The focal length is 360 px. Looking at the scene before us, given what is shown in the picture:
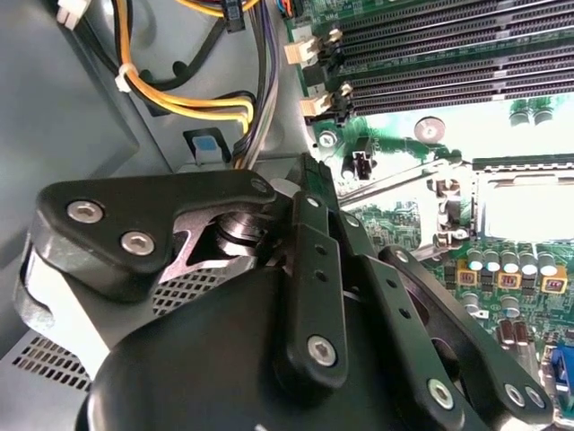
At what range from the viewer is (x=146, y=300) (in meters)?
0.08

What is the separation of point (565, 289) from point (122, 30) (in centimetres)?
22.5

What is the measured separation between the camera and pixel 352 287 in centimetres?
10.5

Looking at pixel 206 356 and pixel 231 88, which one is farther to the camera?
pixel 231 88

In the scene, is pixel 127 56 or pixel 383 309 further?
pixel 127 56

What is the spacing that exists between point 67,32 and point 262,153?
10.8 cm

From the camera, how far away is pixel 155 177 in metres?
0.09

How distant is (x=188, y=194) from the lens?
3.72 inches

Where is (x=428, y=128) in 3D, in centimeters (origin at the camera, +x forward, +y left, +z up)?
(14.2, -5.7, 3.4)

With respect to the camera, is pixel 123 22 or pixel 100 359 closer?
pixel 100 359

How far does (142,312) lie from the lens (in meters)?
0.07

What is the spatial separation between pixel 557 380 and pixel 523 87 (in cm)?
17.4

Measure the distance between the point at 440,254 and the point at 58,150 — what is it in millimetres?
192

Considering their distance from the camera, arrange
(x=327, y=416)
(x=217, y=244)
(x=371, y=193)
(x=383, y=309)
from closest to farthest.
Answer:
(x=327, y=416) → (x=383, y=309) → (x=217, y=244) → (x=371, y=193)

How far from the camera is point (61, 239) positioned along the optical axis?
2.63 inches

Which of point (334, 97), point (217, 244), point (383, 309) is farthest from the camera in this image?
point (334, 97)

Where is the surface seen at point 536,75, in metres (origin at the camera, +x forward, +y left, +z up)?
(0.113, -0.080, 0.044)

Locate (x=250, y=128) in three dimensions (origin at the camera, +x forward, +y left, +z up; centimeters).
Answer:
(15.0, 1.5, 3.6)

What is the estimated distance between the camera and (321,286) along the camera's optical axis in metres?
0.08

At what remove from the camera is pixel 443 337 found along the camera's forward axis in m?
0.10

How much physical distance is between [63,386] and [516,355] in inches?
8.75

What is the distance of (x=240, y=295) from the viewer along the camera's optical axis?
0.08m

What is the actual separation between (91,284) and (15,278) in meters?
0.11
